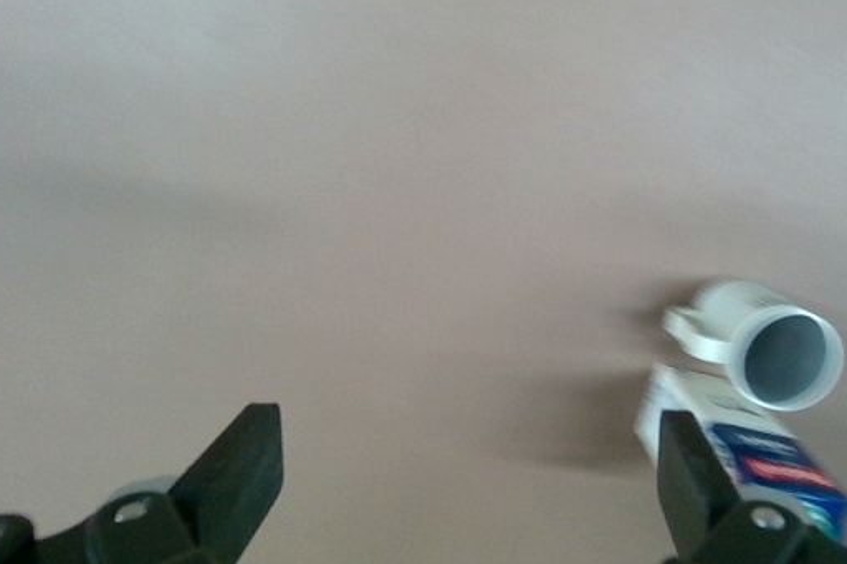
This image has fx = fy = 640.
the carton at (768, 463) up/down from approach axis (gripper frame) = down: 14cm
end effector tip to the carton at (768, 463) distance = 36cm
